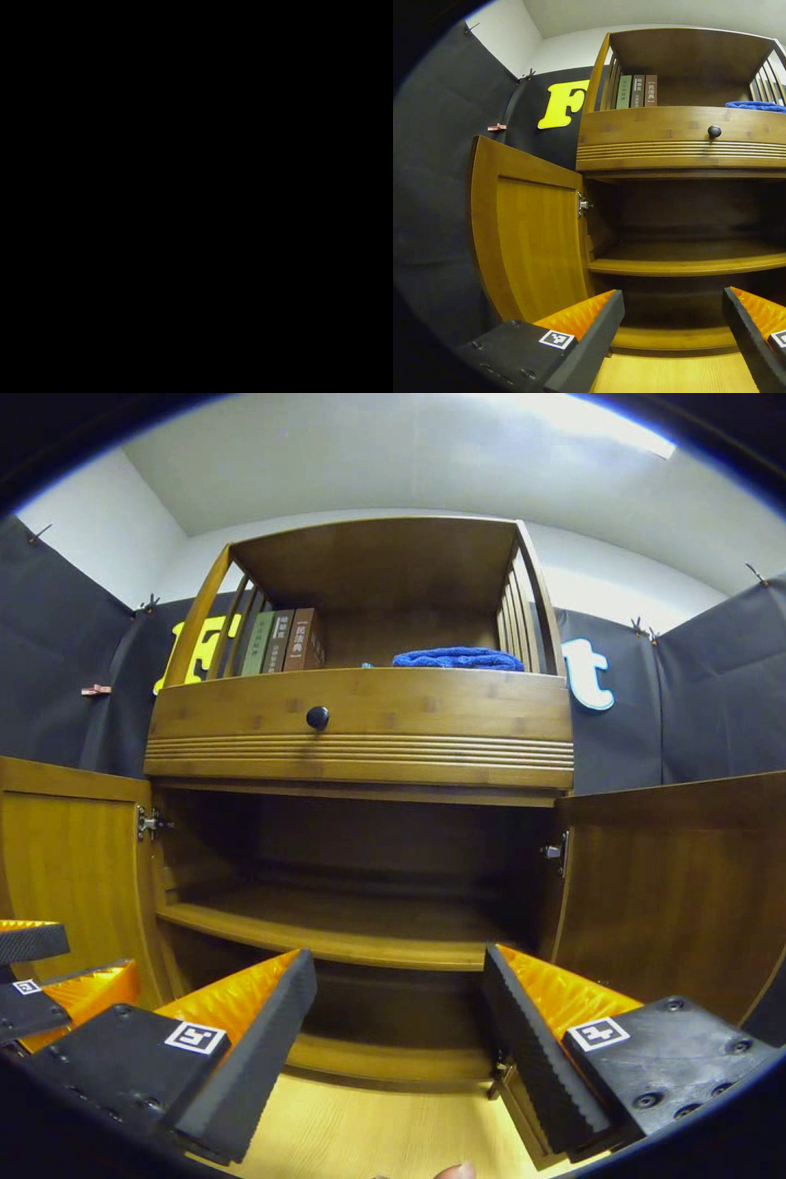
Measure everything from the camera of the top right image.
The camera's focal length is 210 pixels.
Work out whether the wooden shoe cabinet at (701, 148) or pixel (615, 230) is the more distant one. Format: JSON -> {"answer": "pixel (615, 230)"}
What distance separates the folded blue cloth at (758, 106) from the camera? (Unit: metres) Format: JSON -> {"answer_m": 0.334}
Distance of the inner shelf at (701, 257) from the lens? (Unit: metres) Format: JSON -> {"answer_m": 0.412}
